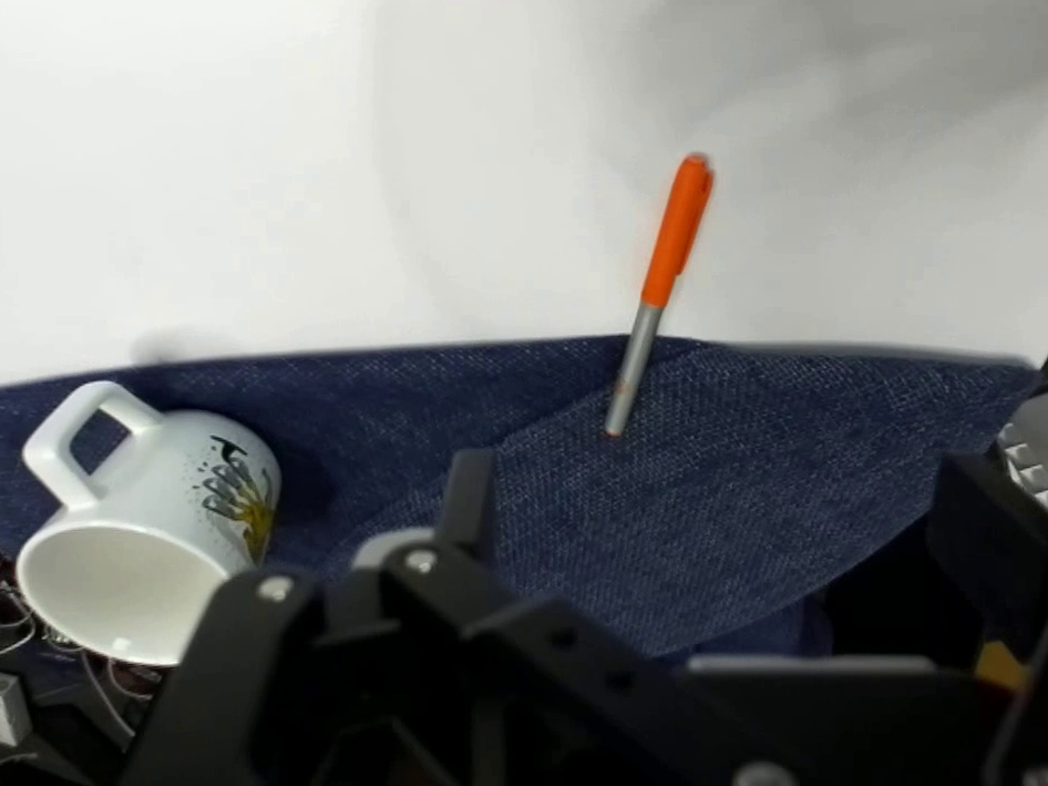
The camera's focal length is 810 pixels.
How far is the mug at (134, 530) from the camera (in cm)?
35.5
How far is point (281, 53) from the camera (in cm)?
29.8
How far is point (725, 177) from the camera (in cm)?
32.8
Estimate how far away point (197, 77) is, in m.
0.303
